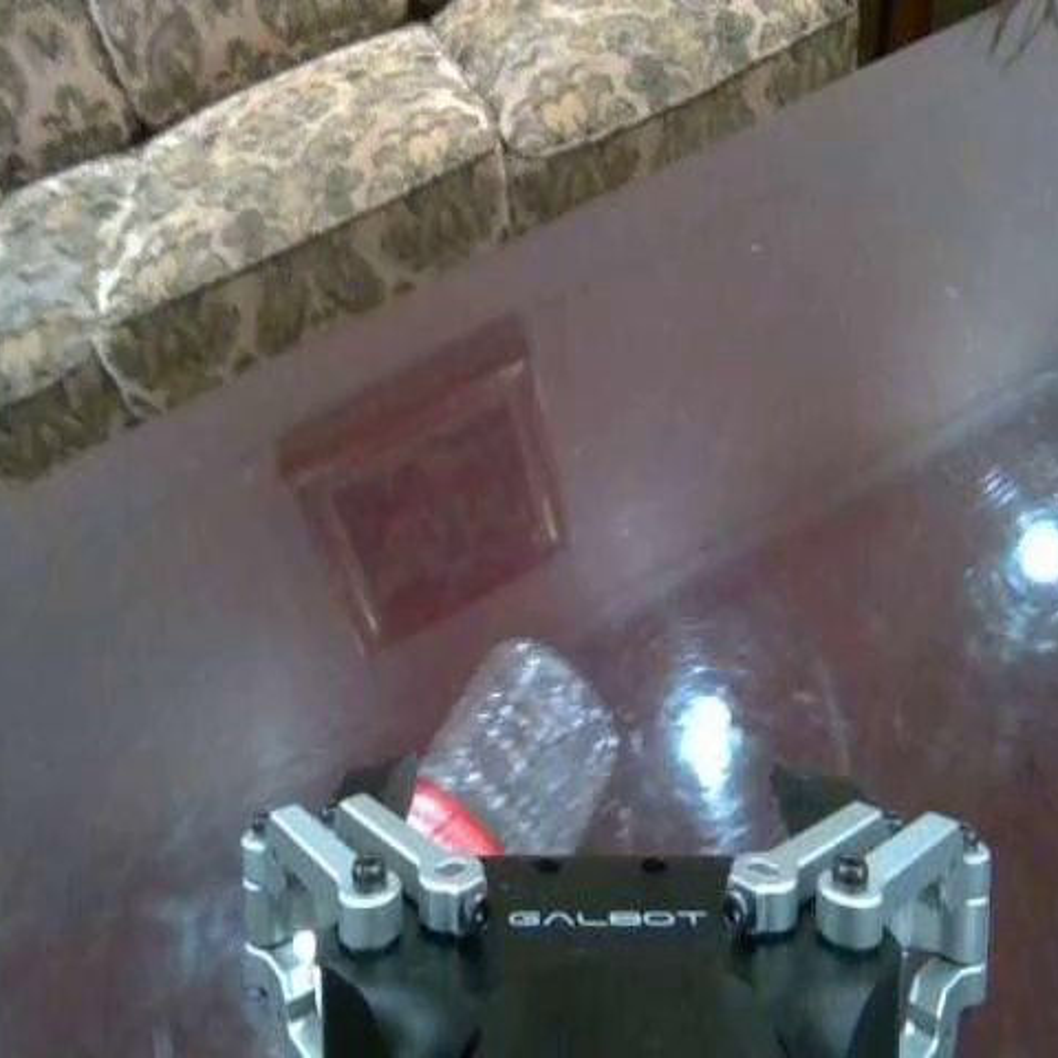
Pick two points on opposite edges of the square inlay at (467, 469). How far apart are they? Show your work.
Actual size ≈ 15.8 cm
Edges: (325, 546), (545, 428)
Size in the image = √((545 - 325)² + (546 - 428)²) = 250 px
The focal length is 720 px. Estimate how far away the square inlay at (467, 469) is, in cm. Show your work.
Distance from the camera = focal length · actual size / size in the image = 720 · 15.8 / 250 = 45.5 cm
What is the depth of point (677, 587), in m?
0.386
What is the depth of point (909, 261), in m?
0.506
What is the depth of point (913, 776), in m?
0.303
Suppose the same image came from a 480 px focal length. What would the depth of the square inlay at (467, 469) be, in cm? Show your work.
Distance from the camera = focal length · actual size / size in the image = 480 · 15.8 / 250 = 30.3 cm
